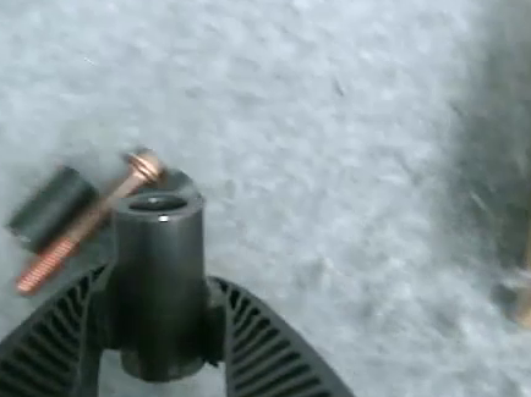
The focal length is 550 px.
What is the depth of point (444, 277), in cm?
18.8
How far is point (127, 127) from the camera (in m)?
0.25
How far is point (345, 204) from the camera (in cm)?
21.0
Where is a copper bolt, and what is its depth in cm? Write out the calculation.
Location: (146, 166)
Edge pixels: (17, 282), (156, 155)
Apparent size = √((156 - 17)² + (282 - 155)²) = 188 px
Physical size ≈ 7.2 cm
Distance = focal length · physical size / apparent size = 550 · 7.2 / 188 = 21.1 cm
